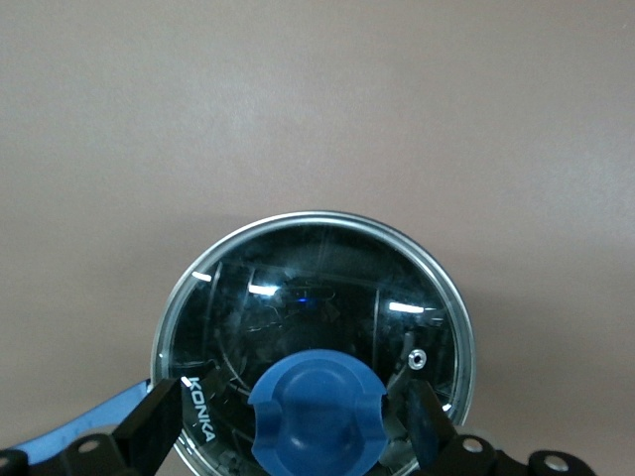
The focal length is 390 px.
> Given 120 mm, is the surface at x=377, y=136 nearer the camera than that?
No.
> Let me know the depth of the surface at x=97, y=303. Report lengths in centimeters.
28.7 cm.
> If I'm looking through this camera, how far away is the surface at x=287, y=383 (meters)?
0.152 m.
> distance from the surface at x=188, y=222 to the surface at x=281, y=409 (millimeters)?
174 mm.
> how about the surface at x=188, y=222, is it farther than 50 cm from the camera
No.
